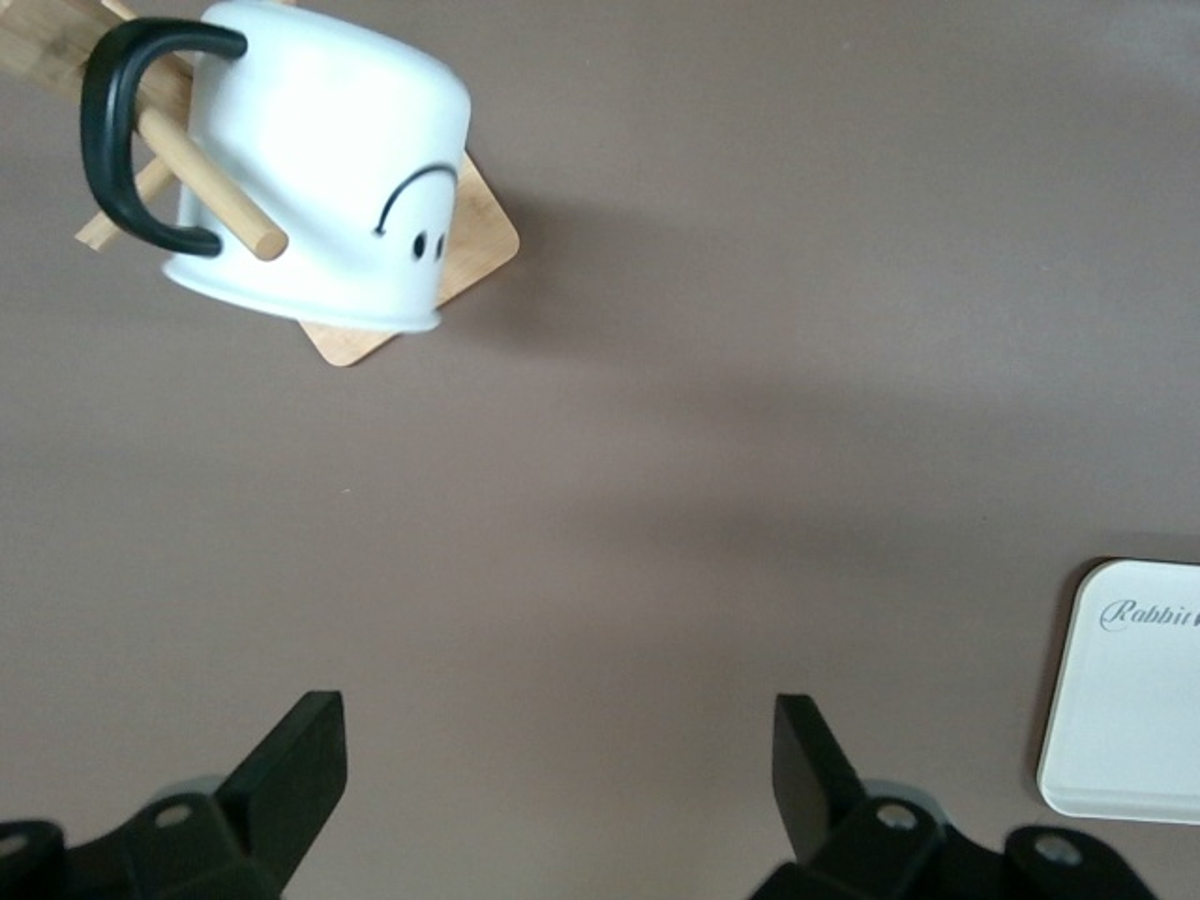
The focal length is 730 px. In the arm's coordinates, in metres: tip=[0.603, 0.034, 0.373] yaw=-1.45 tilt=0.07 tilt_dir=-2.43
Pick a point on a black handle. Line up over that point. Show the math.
Black handle: pixel (126, 51)
Spot straight below the gripper: (573, 469)
Gap right in the picture ~ -0.110 m
Gap up in the picture ~ 0.165 m
Picture right, in the arm's axes = (cos(yaw), sin(yaw)) = (cos(-1.45), sin(-1.45)) = (0.121, -0.993)
Picture up, in the arm's axes = (-sin(yaw), cos(yaw)) = (0.993, 0.121)
Move = gap right * picture right + gap up * picture up = -0.110 * (0.121, -0.993) + 0.165 * (0.993, 0.121) = (0.151, 0.129) m
Goal = tip + move = (0.603, 0.034) + (0.151, 0.129) = (0.754, 0.163) m
Distance to move = sqrt(0.151**2 + 0.129**2) = 0.199 m
Lined up already (within 0.02 m)? 0.199 >= 0.02, so no
